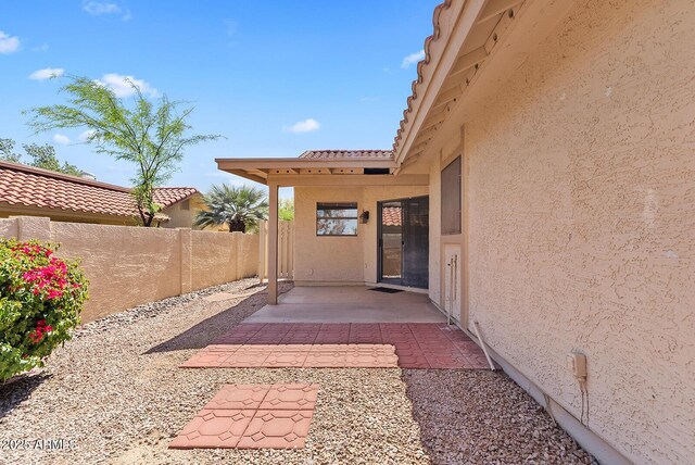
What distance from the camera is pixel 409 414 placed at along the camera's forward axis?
3.68 metres

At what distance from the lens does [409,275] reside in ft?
37.0

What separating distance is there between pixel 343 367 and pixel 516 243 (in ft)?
9.90

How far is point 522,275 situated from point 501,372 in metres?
1.58

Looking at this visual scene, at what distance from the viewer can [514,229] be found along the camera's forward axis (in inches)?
175

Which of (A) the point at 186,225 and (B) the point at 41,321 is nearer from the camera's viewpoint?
(B) the point at 41,321

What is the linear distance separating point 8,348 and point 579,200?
6533mm

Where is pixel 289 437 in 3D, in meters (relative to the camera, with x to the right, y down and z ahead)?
(-0.57, 2.02, 3.29)

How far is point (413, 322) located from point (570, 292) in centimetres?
457

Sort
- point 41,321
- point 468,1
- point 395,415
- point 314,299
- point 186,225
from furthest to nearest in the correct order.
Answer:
point 186,225, point 314,299, point 41,321, point 395,415, point 468,1

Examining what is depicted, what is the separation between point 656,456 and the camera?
230 cm

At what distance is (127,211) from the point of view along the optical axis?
15156 mm

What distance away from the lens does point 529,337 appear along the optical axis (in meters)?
4.00

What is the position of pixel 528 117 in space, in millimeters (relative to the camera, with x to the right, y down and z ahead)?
(2198, -1393, 4055)

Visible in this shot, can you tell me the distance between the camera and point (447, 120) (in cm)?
617

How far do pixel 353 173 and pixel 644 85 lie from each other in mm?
7237

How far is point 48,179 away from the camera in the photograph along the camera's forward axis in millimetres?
14539

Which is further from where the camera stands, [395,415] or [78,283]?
[78,283]

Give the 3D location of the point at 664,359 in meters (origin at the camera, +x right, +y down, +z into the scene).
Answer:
(2.14, 0.85, 2.25)

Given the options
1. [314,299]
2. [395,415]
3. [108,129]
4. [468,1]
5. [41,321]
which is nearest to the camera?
[468,1]

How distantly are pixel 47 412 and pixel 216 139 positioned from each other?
12.3 m

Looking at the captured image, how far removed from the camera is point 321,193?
13094mm

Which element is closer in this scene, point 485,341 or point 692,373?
point 692,373
